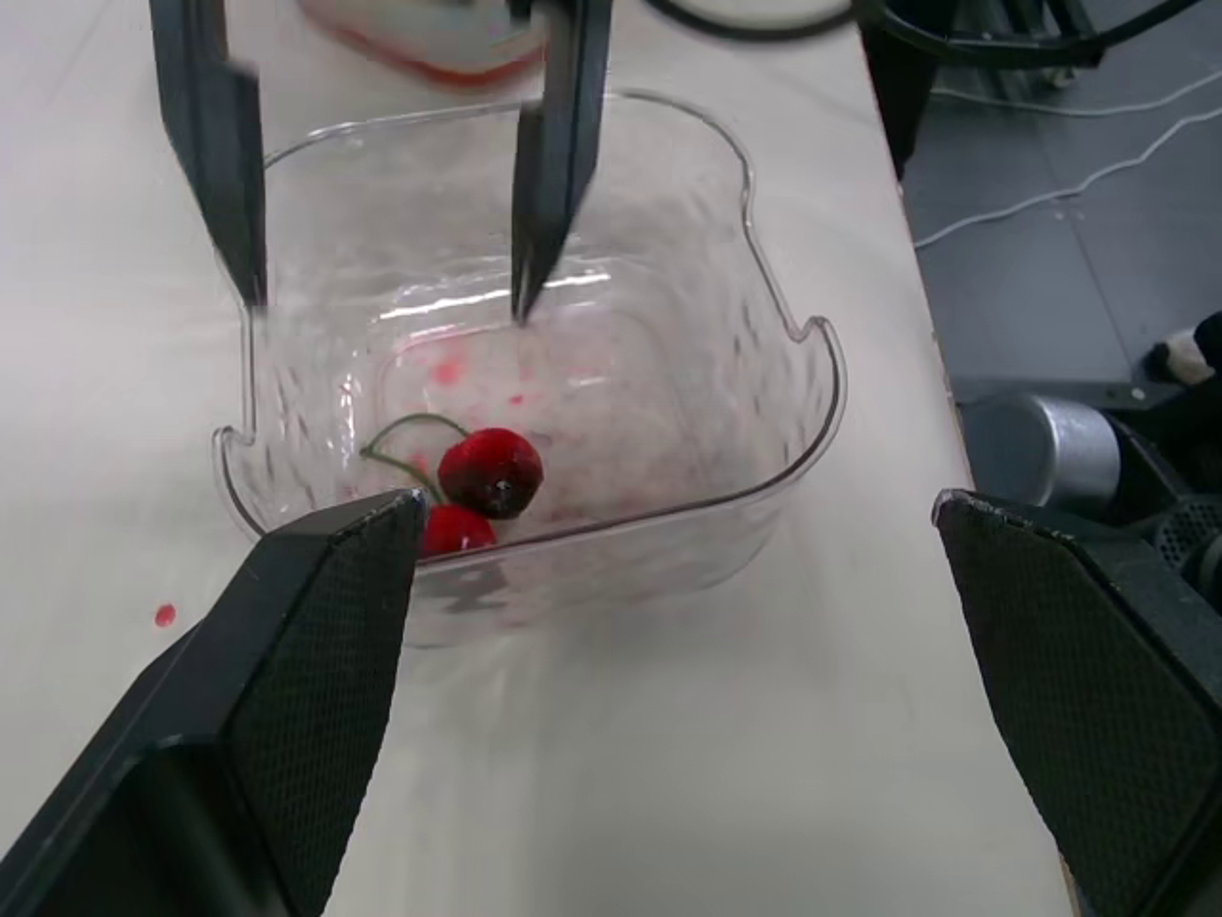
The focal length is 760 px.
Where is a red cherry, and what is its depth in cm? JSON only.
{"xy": [489, 472], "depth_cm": 23.0}
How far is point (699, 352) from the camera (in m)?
0.272
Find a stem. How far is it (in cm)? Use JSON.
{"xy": [413, 472], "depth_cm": 24.8}
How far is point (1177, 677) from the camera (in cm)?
6.0
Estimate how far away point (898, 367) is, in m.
0.271
